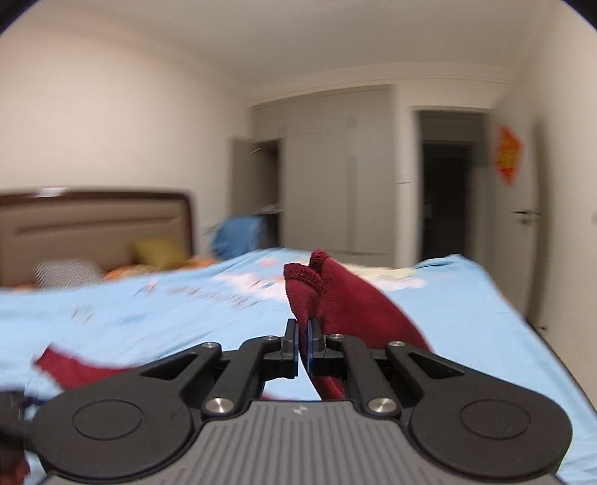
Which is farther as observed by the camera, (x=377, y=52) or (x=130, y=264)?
(x=377, y=52)

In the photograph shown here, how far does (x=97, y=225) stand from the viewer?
1.483 meters

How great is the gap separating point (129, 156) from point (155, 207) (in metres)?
0.515

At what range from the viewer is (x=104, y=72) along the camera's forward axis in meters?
1.384

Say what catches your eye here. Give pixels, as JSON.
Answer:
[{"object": "raised sleeve", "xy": [336, 295]}]

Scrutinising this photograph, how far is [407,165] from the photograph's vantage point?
2477mm

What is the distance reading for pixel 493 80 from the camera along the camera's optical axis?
188.6 cm

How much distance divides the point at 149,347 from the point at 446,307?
0.845m

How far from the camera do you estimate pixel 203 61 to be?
2312mm

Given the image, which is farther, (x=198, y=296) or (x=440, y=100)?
(x=440, y=100)

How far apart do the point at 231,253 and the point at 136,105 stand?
5.661 ft

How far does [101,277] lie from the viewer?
1.417 meters

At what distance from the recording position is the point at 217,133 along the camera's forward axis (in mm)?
2723

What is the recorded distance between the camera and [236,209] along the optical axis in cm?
313.8

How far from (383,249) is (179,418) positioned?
2.779 metres

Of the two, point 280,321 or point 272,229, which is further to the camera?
point 272,229

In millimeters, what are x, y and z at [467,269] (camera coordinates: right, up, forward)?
(759, -46, 1108)

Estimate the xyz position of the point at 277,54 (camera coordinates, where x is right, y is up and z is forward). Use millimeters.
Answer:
(-261, 2188, 2363)
